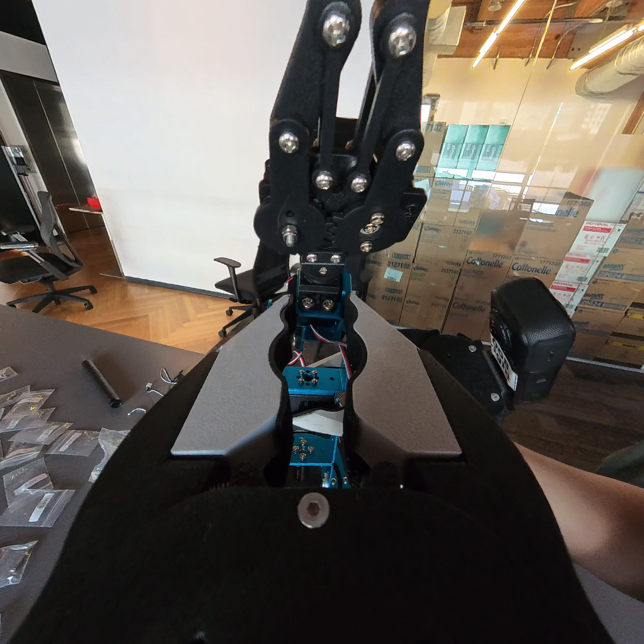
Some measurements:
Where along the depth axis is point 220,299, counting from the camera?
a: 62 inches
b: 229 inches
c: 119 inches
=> c
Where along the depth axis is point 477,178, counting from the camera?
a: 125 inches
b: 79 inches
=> b
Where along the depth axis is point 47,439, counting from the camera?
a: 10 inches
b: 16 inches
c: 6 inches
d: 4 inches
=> b
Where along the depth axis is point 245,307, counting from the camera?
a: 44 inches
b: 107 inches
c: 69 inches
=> b
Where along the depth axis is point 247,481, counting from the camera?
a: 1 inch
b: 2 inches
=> b
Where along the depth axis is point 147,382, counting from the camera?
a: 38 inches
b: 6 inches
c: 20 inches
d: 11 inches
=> c
